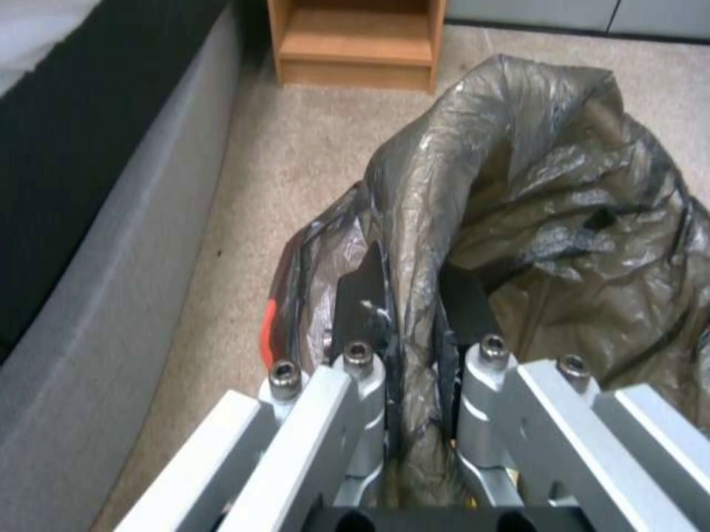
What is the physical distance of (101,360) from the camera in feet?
1.308

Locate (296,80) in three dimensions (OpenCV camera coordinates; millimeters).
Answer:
(-147, -359, 918)

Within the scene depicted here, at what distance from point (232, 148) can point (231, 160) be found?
0.033 metres

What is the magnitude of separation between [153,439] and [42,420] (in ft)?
0.546

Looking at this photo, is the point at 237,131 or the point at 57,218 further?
the point at 237,131

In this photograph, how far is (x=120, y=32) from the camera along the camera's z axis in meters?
0.404

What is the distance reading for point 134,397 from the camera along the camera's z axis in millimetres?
463

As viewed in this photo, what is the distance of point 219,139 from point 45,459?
0.512m

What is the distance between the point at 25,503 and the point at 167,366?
8.51 inches

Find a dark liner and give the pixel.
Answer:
(562, 193)

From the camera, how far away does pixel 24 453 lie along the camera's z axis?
317mm

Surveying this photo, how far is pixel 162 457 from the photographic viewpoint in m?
0.471

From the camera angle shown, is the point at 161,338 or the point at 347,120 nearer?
the point at 161,338

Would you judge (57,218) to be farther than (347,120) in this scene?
No

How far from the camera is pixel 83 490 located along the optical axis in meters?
0.393

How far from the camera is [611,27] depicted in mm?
1070

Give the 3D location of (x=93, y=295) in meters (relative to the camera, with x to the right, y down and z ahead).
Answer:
(-0.279, 0.022, 0.383)

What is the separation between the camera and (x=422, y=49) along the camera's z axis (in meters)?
0.887
